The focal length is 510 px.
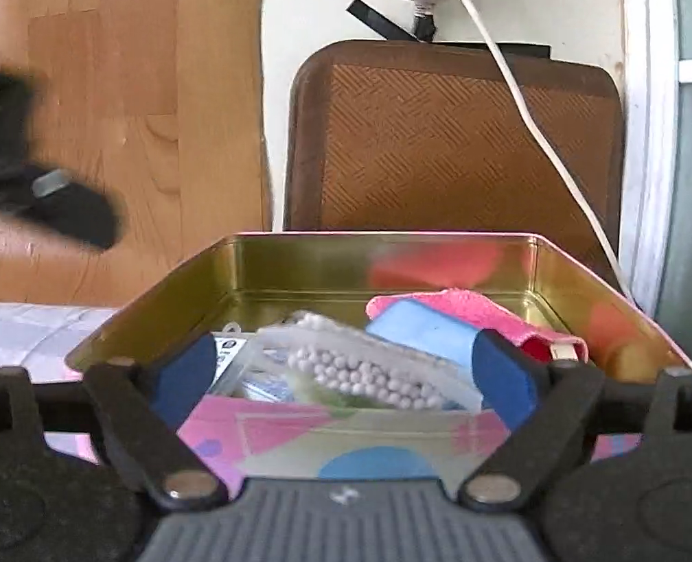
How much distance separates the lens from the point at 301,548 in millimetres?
51

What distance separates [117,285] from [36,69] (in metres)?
0.236

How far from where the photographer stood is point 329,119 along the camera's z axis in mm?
430

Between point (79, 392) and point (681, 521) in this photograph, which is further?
point (79, 392)

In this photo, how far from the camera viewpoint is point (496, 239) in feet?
1.348

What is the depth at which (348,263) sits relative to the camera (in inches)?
16.30

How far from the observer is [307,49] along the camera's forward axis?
435mm

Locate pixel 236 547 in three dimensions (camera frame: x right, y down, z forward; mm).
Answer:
(-12, 30, 51)

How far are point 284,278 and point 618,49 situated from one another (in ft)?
1.356

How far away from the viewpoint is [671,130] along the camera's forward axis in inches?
16.74

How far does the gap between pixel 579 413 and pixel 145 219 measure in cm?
45.7

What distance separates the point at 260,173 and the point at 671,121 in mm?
417

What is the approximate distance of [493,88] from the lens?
1.398 feet

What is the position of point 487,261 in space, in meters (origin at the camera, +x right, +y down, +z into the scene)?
(0.118, -0.015, 0.416)

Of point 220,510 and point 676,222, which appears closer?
point 220,510

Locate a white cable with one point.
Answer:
(535, 133)

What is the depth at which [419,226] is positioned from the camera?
45.0cm

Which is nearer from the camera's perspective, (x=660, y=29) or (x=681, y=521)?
(x=681, y=521)
